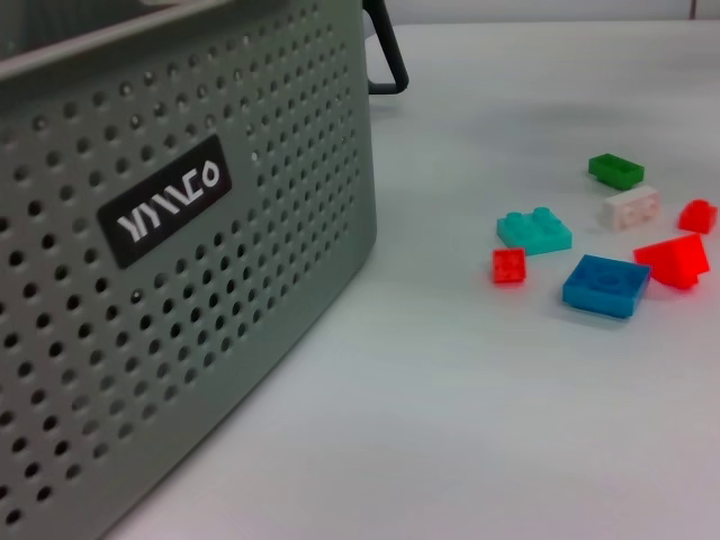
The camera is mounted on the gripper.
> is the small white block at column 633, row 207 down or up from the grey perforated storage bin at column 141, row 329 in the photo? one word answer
up
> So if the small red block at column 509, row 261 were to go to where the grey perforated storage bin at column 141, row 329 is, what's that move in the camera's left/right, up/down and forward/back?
left 14.8 cm, down 2.4 cm, back 12.3 cm
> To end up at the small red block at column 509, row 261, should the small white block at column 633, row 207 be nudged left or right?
left
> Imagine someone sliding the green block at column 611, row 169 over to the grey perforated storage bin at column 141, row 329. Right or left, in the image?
left
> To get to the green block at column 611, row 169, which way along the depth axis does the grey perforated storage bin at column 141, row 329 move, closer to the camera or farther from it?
farther
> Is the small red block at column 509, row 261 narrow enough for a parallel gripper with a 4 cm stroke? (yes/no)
yes
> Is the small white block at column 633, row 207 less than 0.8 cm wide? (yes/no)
no
